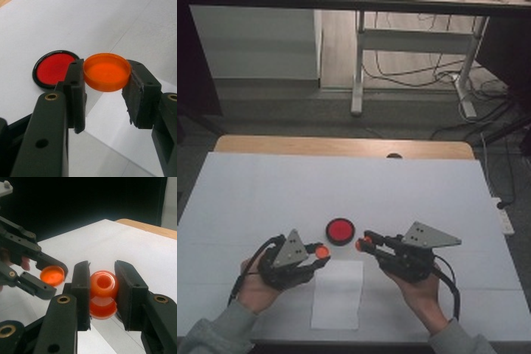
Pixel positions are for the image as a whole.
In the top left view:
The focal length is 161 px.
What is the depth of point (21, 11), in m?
0.342
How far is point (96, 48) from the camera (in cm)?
24.9
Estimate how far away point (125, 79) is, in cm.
8.0
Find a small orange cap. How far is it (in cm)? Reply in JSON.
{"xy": [107, 71], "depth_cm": 8.5}
